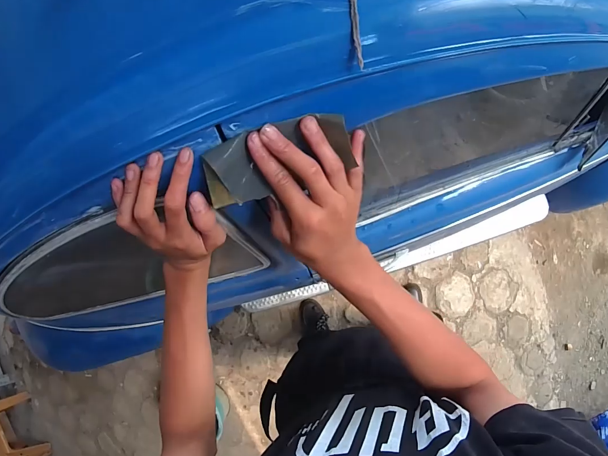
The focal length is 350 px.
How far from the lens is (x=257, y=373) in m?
1.45

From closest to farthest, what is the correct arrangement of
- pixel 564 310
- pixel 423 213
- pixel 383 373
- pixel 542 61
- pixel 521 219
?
pixel 542 61, pixel 383 373, pixel 423 213, pixel 521 219, pixel 564 310

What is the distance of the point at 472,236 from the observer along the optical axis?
121.3 cm

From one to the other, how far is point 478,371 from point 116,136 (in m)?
0.42

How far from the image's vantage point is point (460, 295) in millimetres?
1364

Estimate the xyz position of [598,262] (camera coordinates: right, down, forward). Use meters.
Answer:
(1.507, 0.164, 1.315)

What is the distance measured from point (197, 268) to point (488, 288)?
1.38m

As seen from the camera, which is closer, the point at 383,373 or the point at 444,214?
the point at 383,373

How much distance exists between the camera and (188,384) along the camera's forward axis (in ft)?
1.13

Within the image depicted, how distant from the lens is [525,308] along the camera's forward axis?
132.1 cm

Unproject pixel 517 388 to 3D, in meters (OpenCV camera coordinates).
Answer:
(0.982, 0.753, 1.278)

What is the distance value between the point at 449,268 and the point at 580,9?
1.30 meters

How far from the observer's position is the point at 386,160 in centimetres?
172.3

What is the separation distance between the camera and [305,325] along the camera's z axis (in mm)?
1424

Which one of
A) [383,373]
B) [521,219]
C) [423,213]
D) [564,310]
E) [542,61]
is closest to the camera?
[542,61]

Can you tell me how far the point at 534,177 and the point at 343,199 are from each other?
537mm

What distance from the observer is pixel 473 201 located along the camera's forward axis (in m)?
0.61

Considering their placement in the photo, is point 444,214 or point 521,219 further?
point 521,219

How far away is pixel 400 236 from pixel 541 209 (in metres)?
0.96

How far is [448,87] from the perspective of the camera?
25.9cm

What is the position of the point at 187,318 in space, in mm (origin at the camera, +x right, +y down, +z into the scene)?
(-127, 96, 354)

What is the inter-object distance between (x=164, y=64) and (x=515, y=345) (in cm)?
165.3

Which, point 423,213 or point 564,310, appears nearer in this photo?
point 423,213
